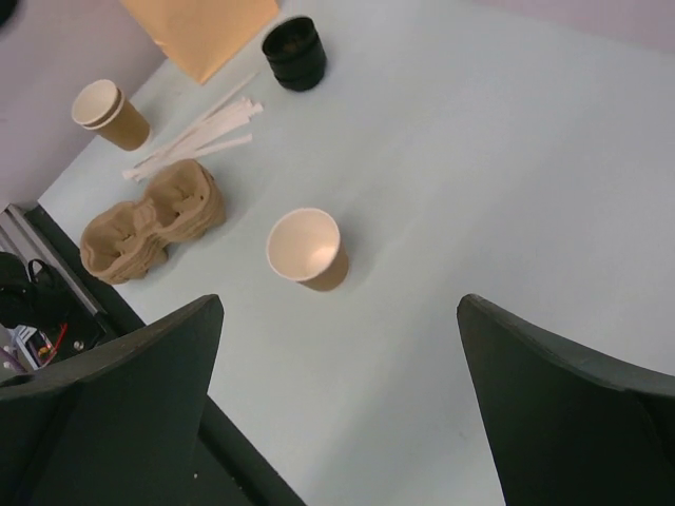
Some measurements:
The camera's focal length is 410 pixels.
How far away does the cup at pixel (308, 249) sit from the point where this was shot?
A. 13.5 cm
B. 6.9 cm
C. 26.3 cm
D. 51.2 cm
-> D.
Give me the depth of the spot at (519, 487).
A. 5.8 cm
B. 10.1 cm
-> B.
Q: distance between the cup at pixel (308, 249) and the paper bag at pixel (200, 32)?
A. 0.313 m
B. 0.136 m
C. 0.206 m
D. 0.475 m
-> D.
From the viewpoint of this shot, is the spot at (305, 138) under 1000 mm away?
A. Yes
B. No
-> A.
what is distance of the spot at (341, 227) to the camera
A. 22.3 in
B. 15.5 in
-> A.
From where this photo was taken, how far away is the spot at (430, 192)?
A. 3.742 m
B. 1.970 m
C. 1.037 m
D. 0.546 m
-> D.
